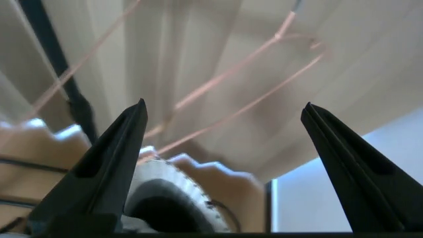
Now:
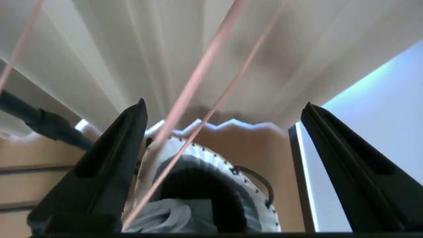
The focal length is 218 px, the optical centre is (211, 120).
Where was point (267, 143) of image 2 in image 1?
[243, 192]
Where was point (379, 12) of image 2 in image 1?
[351, 99]
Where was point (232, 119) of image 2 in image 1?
[216, 162]
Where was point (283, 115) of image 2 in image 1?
[263, 169]
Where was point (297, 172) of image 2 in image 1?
[265, 228]
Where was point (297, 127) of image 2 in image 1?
[272, 184]
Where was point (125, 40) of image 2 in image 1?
[148, 67]
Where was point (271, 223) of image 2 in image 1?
out of view
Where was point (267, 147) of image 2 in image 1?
[242, 196]
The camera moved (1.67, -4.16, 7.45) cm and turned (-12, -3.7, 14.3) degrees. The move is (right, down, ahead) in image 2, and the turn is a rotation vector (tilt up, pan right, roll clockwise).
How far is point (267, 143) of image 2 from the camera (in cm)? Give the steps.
In image 1: (243, 192)
Lens distortion: small
Without the rotation = (243, 192) rotated by (12, 3.7, -14.3) degrees = (267, 134)
Shift in y = 134 - 143 = -9 px, too small to triangulate
Estimated depth ~ 116.1 cm
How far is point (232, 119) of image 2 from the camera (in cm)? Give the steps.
In image 1: (216, 162)
Lens distortion: small
Without the rotation = (216, 162) rotated by (12, 3.7, -14.3) degrees = (234, 112)
Shift in y = 112 - 119 = -7 px, too small to triangulate
Estimated depth ~ 115.3 cm
